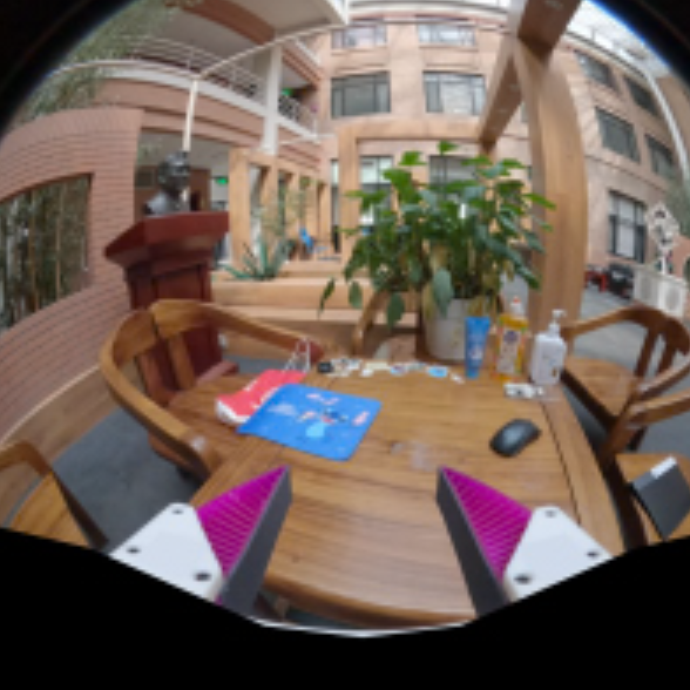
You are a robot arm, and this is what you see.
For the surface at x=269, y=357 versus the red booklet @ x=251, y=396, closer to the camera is the red booklet @ x=251, y=396.
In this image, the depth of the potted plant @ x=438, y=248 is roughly 1.072 metres.
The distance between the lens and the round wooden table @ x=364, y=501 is 0.414 metres.
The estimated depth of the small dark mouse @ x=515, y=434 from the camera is 0.483 metres.
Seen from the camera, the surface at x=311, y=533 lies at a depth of 0.362 metres.
